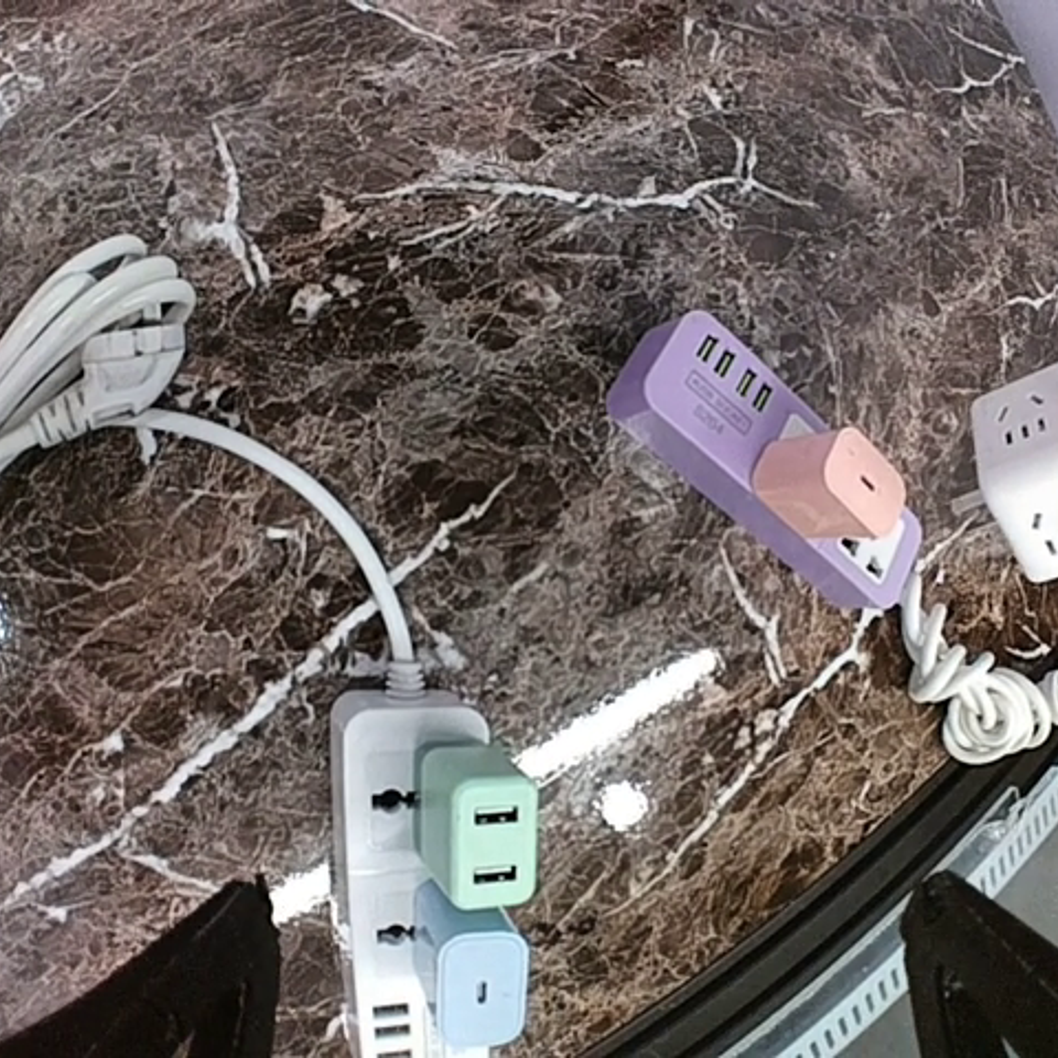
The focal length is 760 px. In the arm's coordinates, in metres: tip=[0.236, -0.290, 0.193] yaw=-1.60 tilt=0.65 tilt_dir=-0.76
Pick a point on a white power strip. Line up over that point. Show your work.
White power strip: at (378, 728)
Where the gripper would land: (380, 727)
Offset right in the image ≈ -0.001 m
Offset up in the image ≈ 0.000 m
Image right, in the arm's axes = (cos(yaw), sin(yaw)) = (cos(-1.60), sin(-1.60)) = (-0.029, -1.000)
Image up, in the arm's axes = (-sin(yaw), cos(yaw)) = (1.000, -0.029)
Move = offset right × image right + offset up × image up = -0.001 × (-0.029, -1.000) + 0.000 × (1.000, -0.029) = (0.000, 0.001) m
New position = tip + move = (0.236, -0.290) + (0.000, 0.001) = (0.236, -0.289) m
Length of the move = √(0.000² + 0.001²) = 0.001 m
Lined up before the move (within 0.02 m)? 0.001 < 0.02, so yes
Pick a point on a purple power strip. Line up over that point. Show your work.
Purple power strip: at (697, 397)
Where the gripper would land: (380, 727)
Offset right in the image ≈ 0.119 m
Offset up in the image ≈ 0.113 m
Image right, in the arm's axes = (cos(yaw), sin(yaw)) = (cos(-1.60), sin(-1.60)) = (-0.029, -1.000)
Image up, in the arm's axes = (-sin(yaw), cos(yaw)) = (1.000, -0.029)
Move = offset right × image right + offset up × image up = 0.119 × (-0.029, -1.000) + 0.113 × (1.000, -0.029) = (0.110, -0.122) m
New position = tip + move = (0.236, -0.290) + (0.110, -0.122) = (0.346, -0.412) m
Length of the move = √(0.110² + (-0.122)²) = 0.164 m
Lined up before the move (within 0.02 m)? 0.164 ≥ 0.02, so no
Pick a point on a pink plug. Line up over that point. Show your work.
Pink plug: at (825, 483)
Where the gripper would land: (380, 727)
Offset right in the image ≈ 0.144 m
Offset up in the image ≈ 0.076 m
Image right, in the arm's axes = (cos(yaw), sin(yaw)) = (cos(-1.60), sin(-1.60)) = (-0.029, -1.000)
Image up, in the arm's axes = (-sin(yaw), cos(yaw)) = (1.000, -0.029)
Move = offset right × image right + offset up × image up = 0.144 × (-0.029, -1.000) + 0.076 × (1.000, -0.029) = (0.072, -0.146) m
New position = tip + move = (0.236, -0.290) + (0.072, -0.146) = (0.308, -0.436) m
Length of the move = √(0.072² + (-0.146)²) = 0.163 m
Lined up before the move (within 0.02 m)? 0.163 ≥ 0.02, so no
